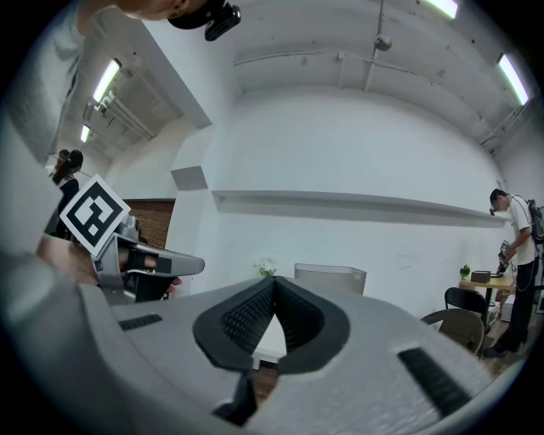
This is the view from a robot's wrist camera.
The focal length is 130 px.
**Question:** What's the z-distance of the container at pixel (330, 278) from the camera?
A: 51.8 cm
B: 33.9 cm
C: 22.2 cm
D: 79.0 cm
**Answer:** A

**Question:** What's the z-distance of the spot at (264, 161) from the camera?
A: 322.5 cm
B: 219.4 cm
C: 149.3 cm
D: 101.6 cm
**Answer:** D

**Question:** What's the z-distance of the spot at (211, 246) from the camera?
A: 103.2 cm
B: 162.1 cm
**Answer:** A

**Question:** What's the z-distance of the spot at (182, 155) from the camera?
A: 101.4 cm
B: 55.8 cm
**Answer:** A

